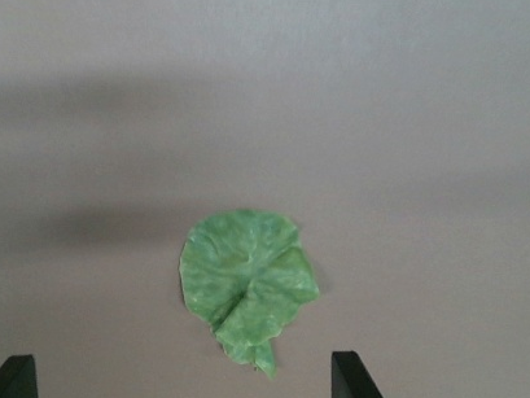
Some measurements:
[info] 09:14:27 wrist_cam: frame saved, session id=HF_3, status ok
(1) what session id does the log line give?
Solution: the session id in the log is HF_3.
(2) How far must the arm move sideways so the gripper is aligned with the lettuce at (246, 287)? Give it in inches. Reply in plain English.
Solution: The left/right gap between the gripper fingers and the lettuce at (246, 287) measures 1.4 inches to the right.
(3) How far must the jaws travel forward to reach the level of the lettuce at (246, 287)? Give it in inches. Reply in plain English.
Solution: The forward offset of the lettuce at (246, 287) from the gripper's fingertips along the tool axis is 8.9 inches.
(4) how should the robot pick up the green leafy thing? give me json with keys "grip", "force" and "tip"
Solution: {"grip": "pinch across the thicker folded part", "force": "light", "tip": "close slowly so the thin edges don't tear or crumple"}
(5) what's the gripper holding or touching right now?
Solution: nothing, as far as i can see
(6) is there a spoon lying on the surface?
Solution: no, there isn't
